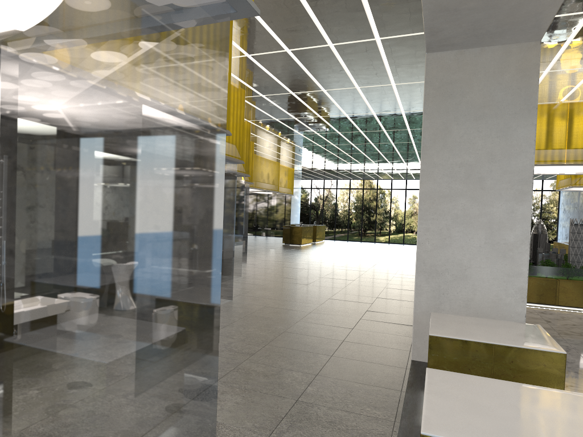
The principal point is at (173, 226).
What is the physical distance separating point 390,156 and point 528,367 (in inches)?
962

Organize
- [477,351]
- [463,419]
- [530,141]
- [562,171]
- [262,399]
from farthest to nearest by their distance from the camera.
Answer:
[562,171]
[530,141]
[262,399]
[477,351]
[463,419]

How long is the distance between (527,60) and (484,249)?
3077mm

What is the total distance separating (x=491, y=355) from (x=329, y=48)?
22.2ft

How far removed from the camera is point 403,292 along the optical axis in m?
16.3

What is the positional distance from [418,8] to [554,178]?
40.0 metres

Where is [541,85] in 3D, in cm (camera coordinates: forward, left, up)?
(1207, -916, 349)

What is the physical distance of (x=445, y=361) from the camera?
5645 mm

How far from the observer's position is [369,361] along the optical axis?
843cm

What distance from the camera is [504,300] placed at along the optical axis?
7.92 metres

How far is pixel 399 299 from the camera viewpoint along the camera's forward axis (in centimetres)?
1476

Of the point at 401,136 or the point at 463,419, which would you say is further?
the point at 401,136

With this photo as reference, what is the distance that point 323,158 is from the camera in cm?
2950

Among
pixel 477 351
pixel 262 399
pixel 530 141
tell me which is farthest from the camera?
pixel 530 141

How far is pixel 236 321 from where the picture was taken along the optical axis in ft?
36.3

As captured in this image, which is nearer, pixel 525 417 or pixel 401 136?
pixel 525 417

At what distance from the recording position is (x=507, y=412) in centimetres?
346

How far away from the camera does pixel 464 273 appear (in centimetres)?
818

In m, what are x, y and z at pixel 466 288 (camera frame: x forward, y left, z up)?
(8.17, -4.93, -1.05)

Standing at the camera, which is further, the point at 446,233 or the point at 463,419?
the point at 446,233

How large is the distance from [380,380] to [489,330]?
1948mm

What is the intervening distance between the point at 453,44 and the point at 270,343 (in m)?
6.06

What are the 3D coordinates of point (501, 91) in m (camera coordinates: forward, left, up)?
(7.89, -5.34, 2.19)
